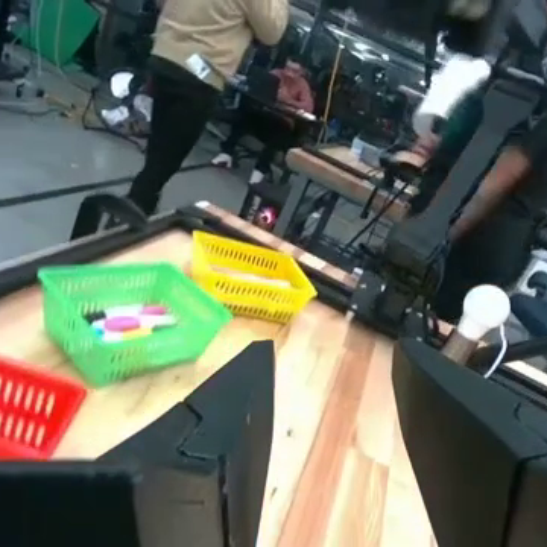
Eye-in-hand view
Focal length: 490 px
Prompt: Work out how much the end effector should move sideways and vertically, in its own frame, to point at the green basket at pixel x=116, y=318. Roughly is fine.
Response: Left 0.19 metres / down 0.15 metres.

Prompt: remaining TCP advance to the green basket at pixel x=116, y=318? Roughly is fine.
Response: 0.35 metres.

